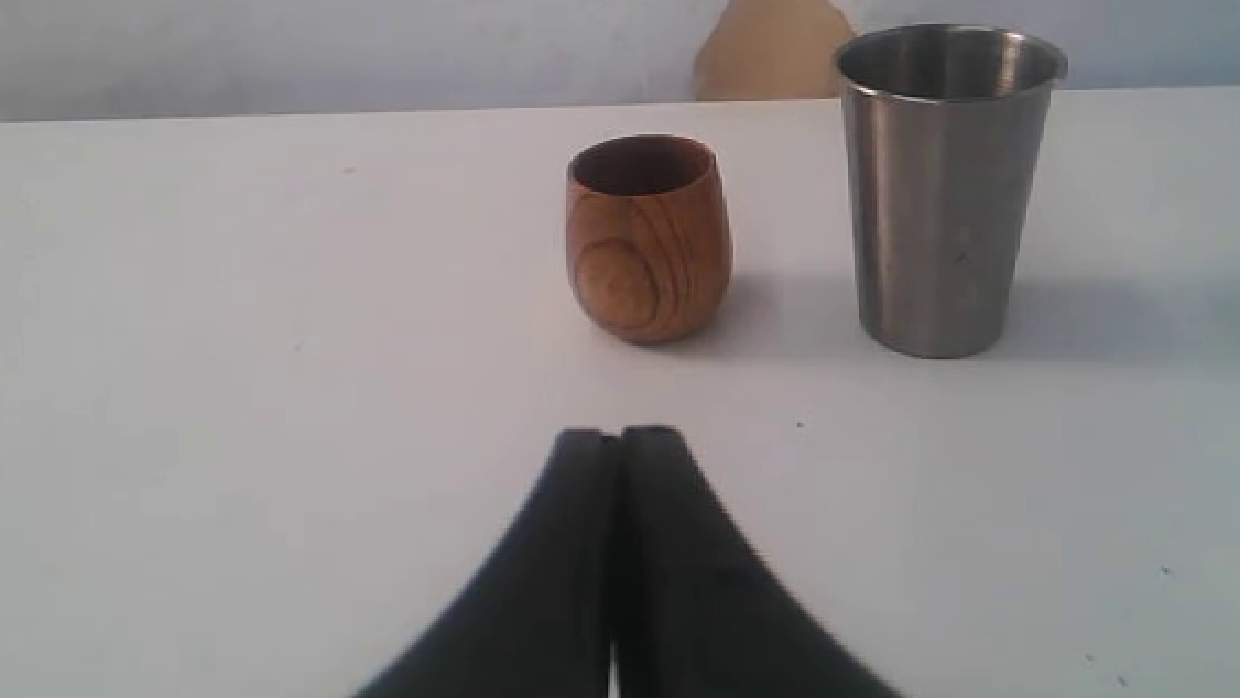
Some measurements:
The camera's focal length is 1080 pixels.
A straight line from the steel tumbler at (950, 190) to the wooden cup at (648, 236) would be 4.7 inches long.
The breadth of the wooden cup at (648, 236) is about 2.8 inches.
